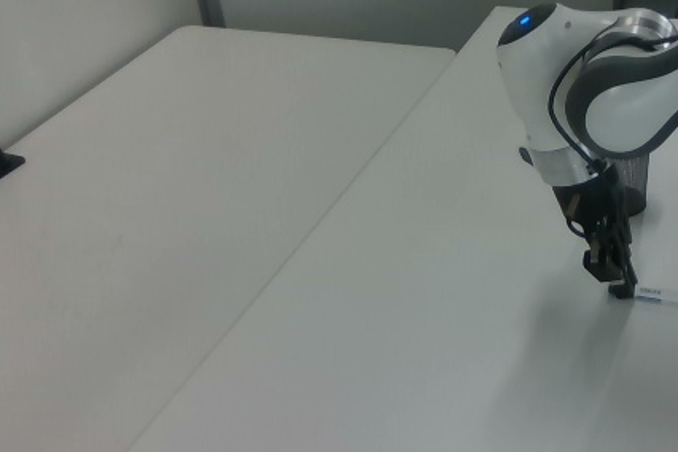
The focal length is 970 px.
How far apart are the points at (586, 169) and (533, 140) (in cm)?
6.3
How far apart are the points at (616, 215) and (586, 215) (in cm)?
6.0
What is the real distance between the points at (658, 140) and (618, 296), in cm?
28.5
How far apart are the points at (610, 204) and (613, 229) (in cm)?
4.0
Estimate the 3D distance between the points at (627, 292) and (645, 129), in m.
0.300
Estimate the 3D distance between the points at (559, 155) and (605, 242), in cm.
12.6
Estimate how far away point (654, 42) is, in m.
0.927
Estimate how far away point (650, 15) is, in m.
0.967
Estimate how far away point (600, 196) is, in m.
1.054
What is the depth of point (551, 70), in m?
0.970
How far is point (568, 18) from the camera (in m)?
0.962
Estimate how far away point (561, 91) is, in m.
0.981
